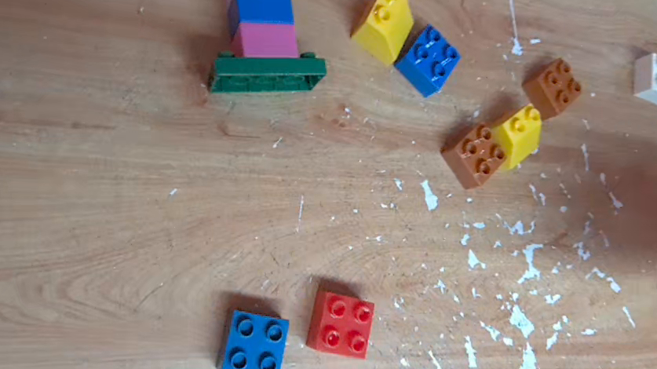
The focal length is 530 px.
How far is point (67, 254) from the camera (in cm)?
27.2
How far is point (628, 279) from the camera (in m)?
0.430
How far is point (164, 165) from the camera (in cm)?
29.6
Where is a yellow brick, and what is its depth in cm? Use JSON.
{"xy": [382, 34], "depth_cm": 33.5}
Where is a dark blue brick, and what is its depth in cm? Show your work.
Position in the image: (257, 335)
Endpoints: (227, 341), (283, 351)
Size in pixels = √((283 − 227)² + (351 − 341)²) = 57 px
True size ≈ 3.1 cm
Depth = focal length × true size ÷ size in pixels = 530 × 3.1 ÷ 57 = 28.8 cm
